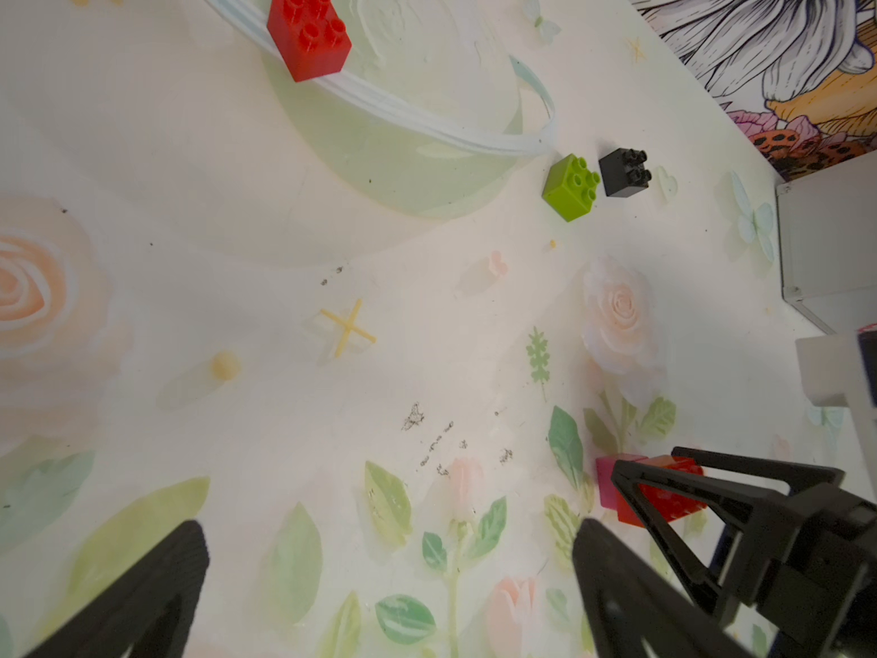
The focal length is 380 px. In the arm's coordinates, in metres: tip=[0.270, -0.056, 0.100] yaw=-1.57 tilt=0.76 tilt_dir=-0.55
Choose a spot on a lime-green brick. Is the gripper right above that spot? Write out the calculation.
Lime-green brick: at (569, 191)
Spot straight below the gripper: (304, 473)
Error right in the image ~ 0.188 m
Error up in the image ~ 0.171 m
Image right, in the arm's axes = (cos(yaw), sin(yaw)) = (cos(-1.57), sin(-1.57)) = (0.001, -1.000)
Image up, in the arm's axes = (-sin(yaw), cos(yaw)) = (1.000, 0.001)
Move = error right * image right + error up * image up = 0.188 * (0.001, -1.000) + 0.171 * (1.000, 0.001) = (0.171, -0.188) m
New position = tip + move = (0.270, -0.056) + (0.171, -0.188) = (0.441, -0.244) m
Distance to move = sqrt(0.171**2 + (-0.188)**2) = 0.254 m
Lined up (within 0.02 m)? 0.254 >= 0.02, so no
